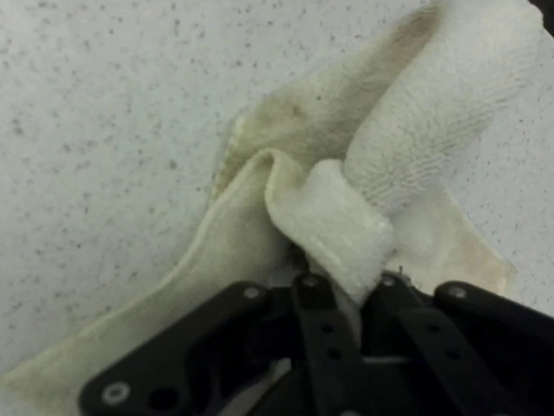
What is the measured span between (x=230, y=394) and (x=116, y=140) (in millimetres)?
87

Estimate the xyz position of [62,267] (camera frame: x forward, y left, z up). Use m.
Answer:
(0.135, 0.071, -0.020)

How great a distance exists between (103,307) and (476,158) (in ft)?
0.614

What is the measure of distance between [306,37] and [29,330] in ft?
0.475

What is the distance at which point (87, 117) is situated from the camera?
13.3 centimetres

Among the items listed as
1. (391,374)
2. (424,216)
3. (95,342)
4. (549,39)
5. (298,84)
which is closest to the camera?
(391,374)

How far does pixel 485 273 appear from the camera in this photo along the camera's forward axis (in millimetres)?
235

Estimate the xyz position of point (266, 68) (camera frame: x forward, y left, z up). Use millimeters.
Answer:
(160, 4, 53)

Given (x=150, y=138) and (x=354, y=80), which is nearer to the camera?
(x=150, y=138)

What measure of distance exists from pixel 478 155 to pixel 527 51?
0.278 feet

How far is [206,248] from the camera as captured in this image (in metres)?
0.155

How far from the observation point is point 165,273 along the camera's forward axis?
152 millimetres

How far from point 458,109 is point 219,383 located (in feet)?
0.357

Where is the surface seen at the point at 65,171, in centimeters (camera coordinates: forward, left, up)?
(13.1, 6.8, 1.2)

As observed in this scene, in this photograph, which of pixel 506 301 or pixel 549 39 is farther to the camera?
pixel 549 39

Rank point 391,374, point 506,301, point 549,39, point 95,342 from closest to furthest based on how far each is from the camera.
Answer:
point 391,374, point 506,301, point 95,342, point 549,39

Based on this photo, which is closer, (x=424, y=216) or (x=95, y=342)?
(x=95, y=342)

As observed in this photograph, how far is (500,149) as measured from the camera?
0.228 m

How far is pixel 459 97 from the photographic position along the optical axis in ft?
0.453

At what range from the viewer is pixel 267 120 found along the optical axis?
0.162 metres

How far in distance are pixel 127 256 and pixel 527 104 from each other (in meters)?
0.215

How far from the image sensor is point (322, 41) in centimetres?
16.9

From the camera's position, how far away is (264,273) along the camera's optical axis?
0.166 m
